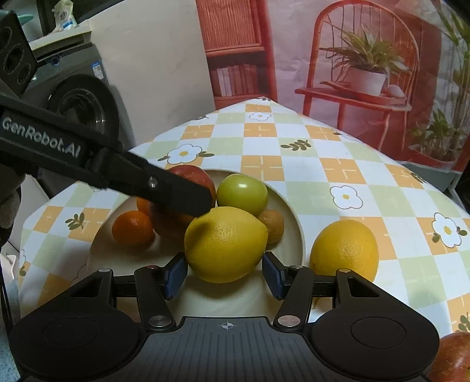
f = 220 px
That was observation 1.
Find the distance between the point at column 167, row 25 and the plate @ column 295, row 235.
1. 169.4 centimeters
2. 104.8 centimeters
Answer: 2.
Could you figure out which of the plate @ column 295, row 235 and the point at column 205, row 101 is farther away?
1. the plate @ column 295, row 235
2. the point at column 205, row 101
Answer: 2.
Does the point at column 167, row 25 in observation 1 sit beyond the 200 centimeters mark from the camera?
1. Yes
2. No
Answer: 2.
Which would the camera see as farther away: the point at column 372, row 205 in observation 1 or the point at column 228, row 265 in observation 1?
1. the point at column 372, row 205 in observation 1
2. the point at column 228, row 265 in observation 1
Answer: 1.
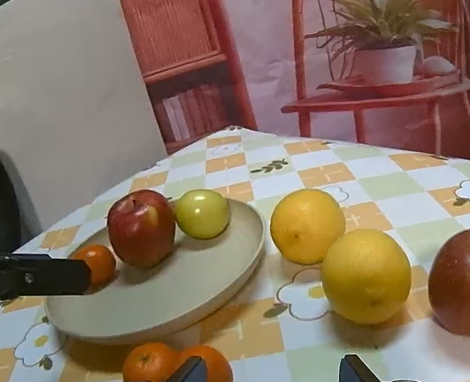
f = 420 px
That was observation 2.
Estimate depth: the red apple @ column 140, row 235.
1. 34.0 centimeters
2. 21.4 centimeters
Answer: 1.
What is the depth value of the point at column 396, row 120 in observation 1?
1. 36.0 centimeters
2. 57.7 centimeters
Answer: 2.
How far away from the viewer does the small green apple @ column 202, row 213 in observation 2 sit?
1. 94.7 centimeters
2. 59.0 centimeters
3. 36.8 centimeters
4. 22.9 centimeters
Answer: 3.
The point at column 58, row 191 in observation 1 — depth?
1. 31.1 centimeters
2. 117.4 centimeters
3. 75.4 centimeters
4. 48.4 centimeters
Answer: 3.
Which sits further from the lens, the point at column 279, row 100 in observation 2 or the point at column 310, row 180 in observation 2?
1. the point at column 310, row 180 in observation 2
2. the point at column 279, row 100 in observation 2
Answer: 2.
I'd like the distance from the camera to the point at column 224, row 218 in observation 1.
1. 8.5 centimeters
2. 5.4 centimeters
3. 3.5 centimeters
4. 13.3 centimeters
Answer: 4.
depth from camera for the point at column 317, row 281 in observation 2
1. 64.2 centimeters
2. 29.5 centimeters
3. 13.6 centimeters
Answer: 2.
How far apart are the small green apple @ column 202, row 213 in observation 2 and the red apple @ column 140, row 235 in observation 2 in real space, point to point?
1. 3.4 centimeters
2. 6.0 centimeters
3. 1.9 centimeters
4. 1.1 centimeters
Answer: 2.
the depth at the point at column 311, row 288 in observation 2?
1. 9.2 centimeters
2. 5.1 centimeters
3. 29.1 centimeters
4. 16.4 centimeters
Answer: 3.
